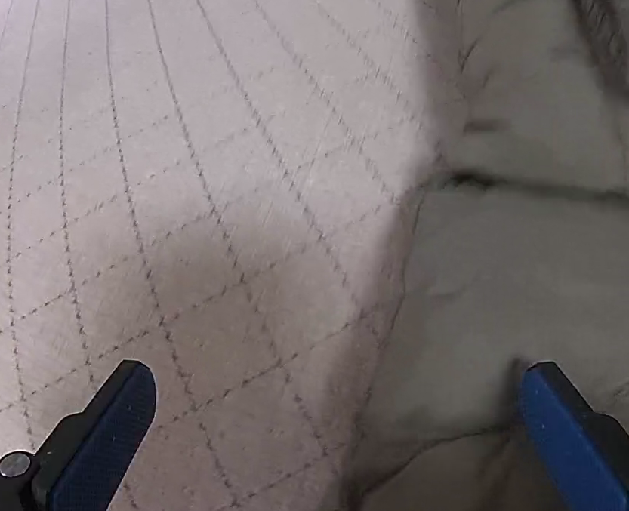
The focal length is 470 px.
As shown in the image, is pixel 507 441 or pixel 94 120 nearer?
pixel 507 441

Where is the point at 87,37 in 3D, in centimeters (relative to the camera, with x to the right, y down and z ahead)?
(-16.4, -15.2, 27.6)

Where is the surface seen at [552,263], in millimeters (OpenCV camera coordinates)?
(73, 3, 129)

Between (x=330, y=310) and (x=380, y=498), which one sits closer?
(x=380, y=498)

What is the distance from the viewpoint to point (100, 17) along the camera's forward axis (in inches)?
11.38

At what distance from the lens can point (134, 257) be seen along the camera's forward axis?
7.11 inches

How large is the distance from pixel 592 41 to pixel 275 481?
0.206 metres

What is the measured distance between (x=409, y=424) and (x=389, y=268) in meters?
0.070

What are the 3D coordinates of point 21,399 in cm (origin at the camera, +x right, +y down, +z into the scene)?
(-11.6, 5.8, 15.1)

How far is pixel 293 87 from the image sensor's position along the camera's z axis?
22.5 centimetres

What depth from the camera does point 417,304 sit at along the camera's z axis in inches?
5.23

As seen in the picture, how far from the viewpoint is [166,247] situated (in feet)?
0.596

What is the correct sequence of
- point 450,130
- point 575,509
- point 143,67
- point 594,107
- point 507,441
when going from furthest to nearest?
point 143,67, point 450,130, point 594,107, point 507,441, point 575,509

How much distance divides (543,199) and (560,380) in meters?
0.071

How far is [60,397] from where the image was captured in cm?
15.1

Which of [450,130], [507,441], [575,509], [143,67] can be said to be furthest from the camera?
[143,67]

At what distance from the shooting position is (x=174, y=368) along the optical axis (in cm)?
15.6

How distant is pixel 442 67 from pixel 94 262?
198 mm

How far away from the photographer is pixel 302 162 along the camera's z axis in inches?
7.85

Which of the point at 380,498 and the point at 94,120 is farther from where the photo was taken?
the point at 94,120

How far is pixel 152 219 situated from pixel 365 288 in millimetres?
94

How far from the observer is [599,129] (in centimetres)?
13.7

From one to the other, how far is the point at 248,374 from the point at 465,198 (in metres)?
0.095
